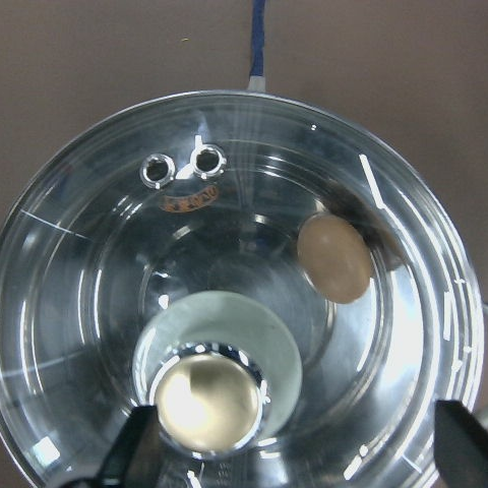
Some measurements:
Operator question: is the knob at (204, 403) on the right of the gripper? No.
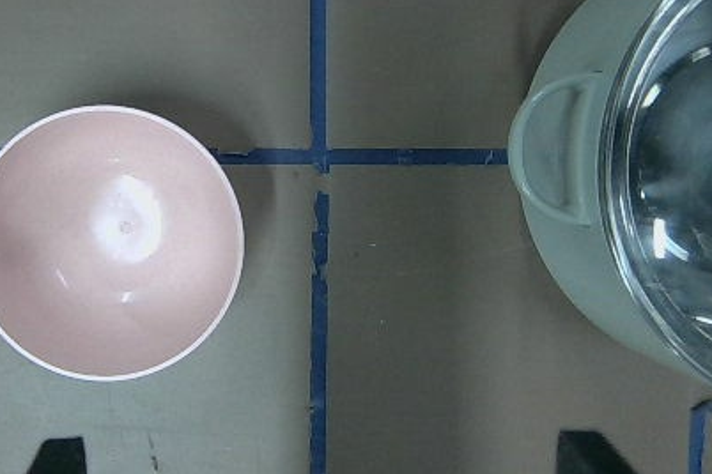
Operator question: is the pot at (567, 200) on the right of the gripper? Yes.
